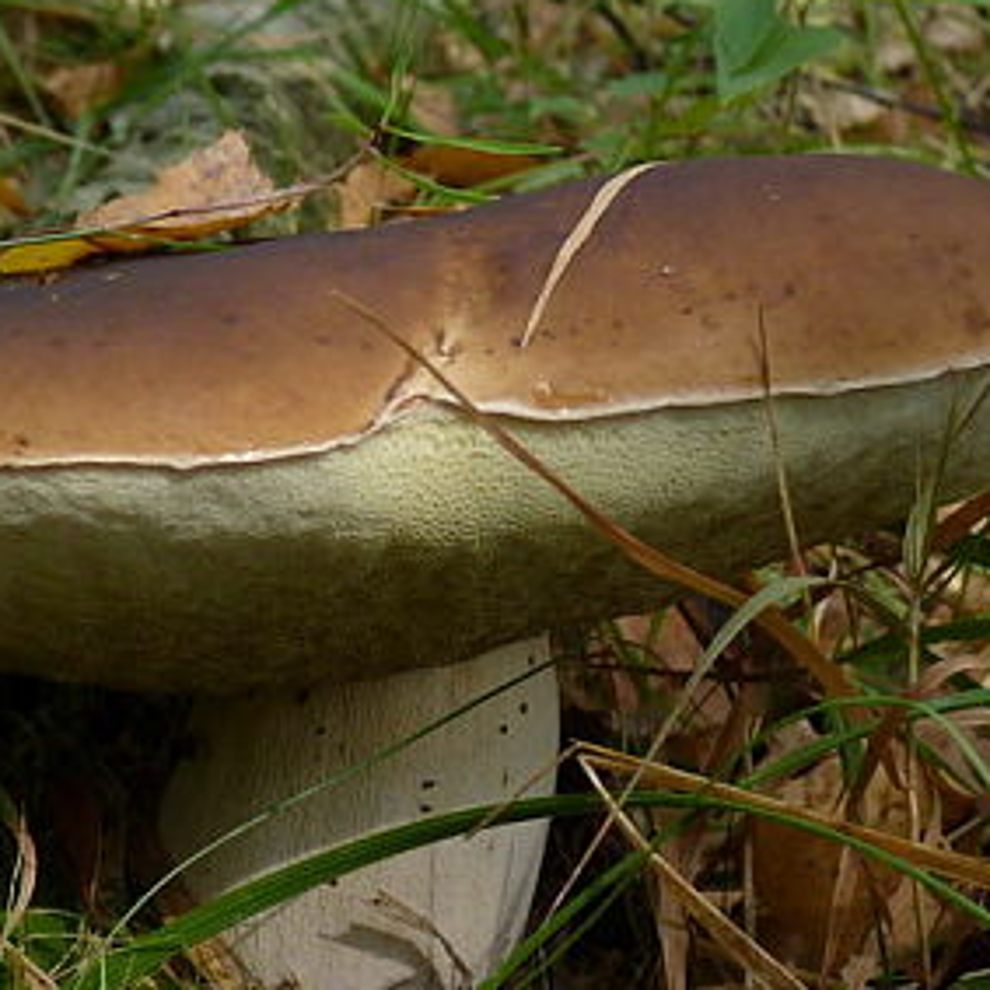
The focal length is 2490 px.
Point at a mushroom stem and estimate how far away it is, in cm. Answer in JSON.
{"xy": [372, 792], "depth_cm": 28.8}
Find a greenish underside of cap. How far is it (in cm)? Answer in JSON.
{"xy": [358, 519], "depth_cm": 22.2}
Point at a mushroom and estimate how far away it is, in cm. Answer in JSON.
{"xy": [365, 467], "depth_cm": 21.5}
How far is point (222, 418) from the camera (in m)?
0.212
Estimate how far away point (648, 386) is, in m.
0.215
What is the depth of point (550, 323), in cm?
21.8
